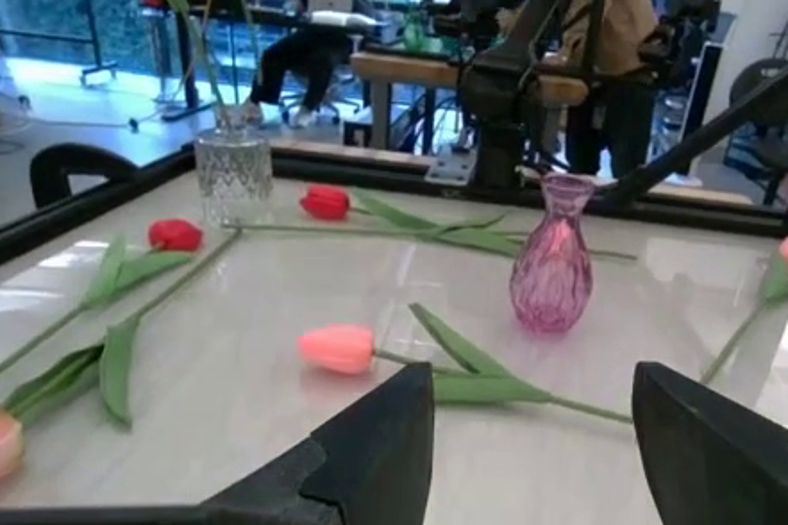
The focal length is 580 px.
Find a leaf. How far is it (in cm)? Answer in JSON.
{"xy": [477, 363], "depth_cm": 34.8}
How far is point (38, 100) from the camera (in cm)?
390.8
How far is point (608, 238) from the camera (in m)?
0.61
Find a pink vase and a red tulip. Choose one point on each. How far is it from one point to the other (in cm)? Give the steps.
Pink vase: pixel (553, 283), depth: about 40.4 cm
Red tulip: pixel (176, 234), depth: about 47.4 cm
Gap across the image: about 30.4 cm
Depth gap = 47.4 - 40.4 = 7.0 cm
Distance = sqrt(gap across the image^2 + depth gap^2) = sqrt(30.4^2 + 7.0^2) = 31.2 cm
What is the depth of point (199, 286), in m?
0.43
